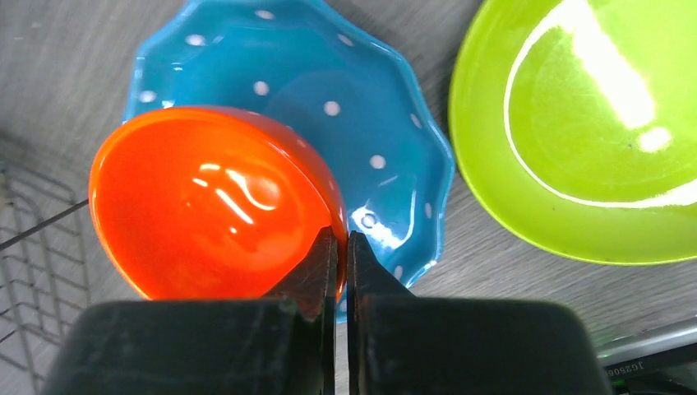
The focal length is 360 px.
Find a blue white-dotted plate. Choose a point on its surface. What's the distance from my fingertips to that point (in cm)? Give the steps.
Where the fingertips would meet: pixel (343, 239), depth ≈ 14.9 cm
Blue white-dotted plate: pixel (272, 58), depth ≈ 18.3 cm
Ahead = object depth − fingertip depth = 18.3 − 14.9 = 3.4 cm
Right of the fingertips ≈ -3.7 cm
Down from the fingertips ≈ -8.9 cm
Straight-line distance = √(ahead² + right² + down²) = √(3.4² + (-3.7)² + (-8.9)²) = 10.2 cm
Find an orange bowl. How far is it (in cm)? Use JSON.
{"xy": [216, 197], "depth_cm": 16.9}
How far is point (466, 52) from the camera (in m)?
0.148
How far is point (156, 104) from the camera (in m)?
0.207
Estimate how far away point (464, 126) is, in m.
0.161
